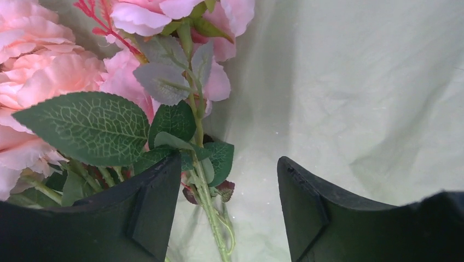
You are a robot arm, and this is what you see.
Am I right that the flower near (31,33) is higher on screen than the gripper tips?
Yes.
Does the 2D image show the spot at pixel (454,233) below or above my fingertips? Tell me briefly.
The spot at pixel (454,233) appears below the fingertips in the 2D image.
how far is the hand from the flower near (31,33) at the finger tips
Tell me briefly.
Close to 12.1 cm.
